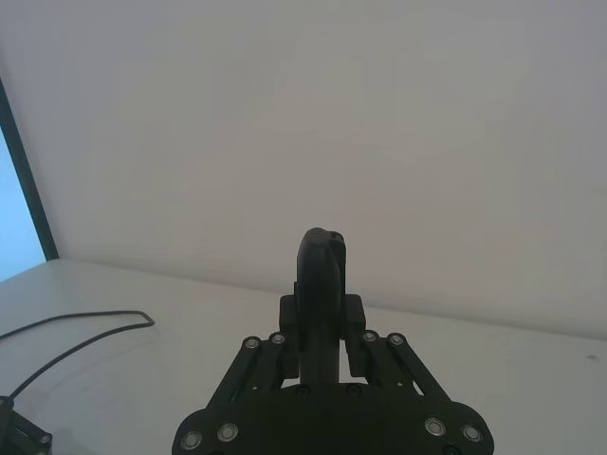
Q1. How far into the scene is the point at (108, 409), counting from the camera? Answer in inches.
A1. 14.6 in

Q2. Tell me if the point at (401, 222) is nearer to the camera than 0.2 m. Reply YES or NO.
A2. NO

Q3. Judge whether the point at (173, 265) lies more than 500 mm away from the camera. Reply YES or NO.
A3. YES

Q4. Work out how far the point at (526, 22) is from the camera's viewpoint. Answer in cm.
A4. 37.9 cm

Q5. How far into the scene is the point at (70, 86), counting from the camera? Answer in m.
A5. 0.590 m

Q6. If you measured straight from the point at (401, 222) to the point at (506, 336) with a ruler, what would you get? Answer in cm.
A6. 19.2 cm

